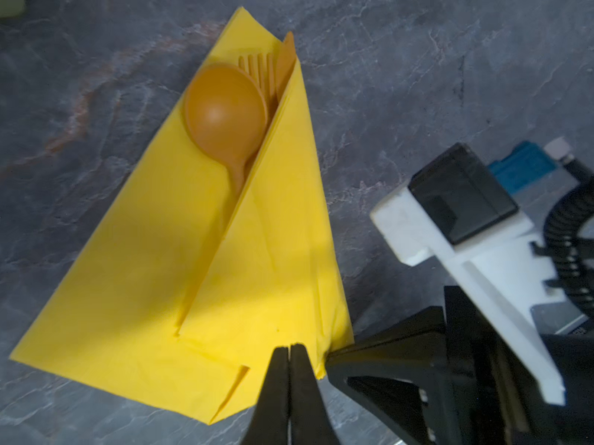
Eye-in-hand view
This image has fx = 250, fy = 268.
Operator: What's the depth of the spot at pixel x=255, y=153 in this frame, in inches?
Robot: 5.3 inches
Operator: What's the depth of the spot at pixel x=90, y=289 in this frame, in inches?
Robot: 4.8 inches
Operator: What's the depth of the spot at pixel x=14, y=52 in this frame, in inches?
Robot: 4.1 inches
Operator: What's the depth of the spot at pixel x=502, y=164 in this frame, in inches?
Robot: 4.0 inches
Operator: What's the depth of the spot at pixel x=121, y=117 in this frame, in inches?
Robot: 4.7 inches
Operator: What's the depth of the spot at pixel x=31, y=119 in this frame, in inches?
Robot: 4.2 inches
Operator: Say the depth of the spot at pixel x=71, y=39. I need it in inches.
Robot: 4.3 inches
